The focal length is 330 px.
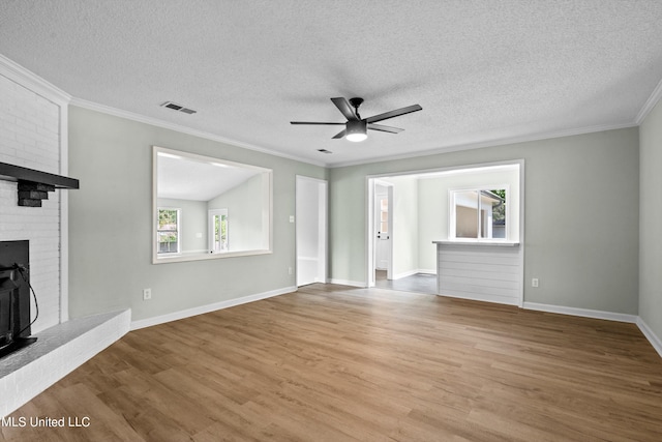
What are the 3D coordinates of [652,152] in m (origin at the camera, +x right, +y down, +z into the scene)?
(3.45, -0.73, 3.57)

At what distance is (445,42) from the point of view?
239cm

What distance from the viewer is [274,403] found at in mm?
2283

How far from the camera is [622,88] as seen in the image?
10.3 ft

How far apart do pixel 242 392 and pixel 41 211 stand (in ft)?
8.31

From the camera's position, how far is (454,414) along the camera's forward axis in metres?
2.15

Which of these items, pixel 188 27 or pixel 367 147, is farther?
pixel 367 147

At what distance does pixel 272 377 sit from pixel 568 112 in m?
4.22

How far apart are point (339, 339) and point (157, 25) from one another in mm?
3164

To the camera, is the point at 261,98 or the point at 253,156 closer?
the point at 261,98

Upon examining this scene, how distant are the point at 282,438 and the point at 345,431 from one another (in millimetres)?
371

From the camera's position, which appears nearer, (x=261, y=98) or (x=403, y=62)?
(x=403, y=62)

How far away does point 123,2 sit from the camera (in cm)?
196

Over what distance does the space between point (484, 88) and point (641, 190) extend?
8.48 feet

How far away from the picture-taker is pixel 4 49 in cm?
246

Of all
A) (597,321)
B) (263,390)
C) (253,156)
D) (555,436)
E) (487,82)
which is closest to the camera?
(555,436)

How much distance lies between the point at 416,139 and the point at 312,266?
11.5ft

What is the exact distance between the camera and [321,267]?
705cm

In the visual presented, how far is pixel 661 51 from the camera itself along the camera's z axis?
97.3 inches

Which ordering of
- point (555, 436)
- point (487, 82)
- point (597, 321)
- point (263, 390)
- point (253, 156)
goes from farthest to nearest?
point (253, 156)
point (597, 321)
point (487, 82)
point (263, 390)
point (555, 436)

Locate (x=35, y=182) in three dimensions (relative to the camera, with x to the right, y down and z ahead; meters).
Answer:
(-2.42, -0.31, 2.72)

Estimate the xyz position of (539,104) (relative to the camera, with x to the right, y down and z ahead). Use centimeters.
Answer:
(224, -126, 357)

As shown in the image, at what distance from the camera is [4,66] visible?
8.71 feet
